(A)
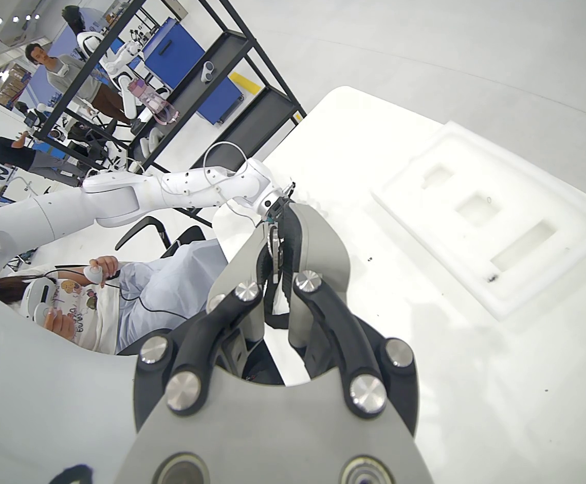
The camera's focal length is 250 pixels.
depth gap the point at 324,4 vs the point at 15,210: 1740 mm
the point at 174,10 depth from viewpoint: 3667 mm
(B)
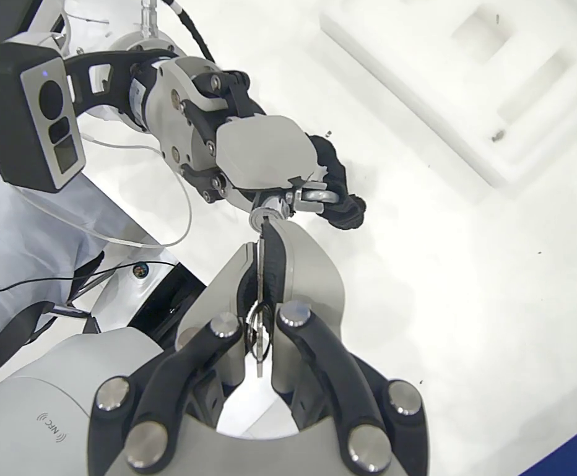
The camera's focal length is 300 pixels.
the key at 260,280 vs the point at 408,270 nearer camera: the key at 260,280
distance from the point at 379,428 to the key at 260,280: 73 mm
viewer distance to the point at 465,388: 413 mm
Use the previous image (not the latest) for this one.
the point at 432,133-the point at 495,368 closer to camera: the point at 495,368
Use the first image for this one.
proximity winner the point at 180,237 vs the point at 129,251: the point at 180,237
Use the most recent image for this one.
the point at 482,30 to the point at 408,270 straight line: 297 mm
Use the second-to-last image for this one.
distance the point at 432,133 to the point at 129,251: 2746 mm
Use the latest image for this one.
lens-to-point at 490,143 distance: 338 mm
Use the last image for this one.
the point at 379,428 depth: 58 mm
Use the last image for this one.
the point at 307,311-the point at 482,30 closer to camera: the point at 307,311
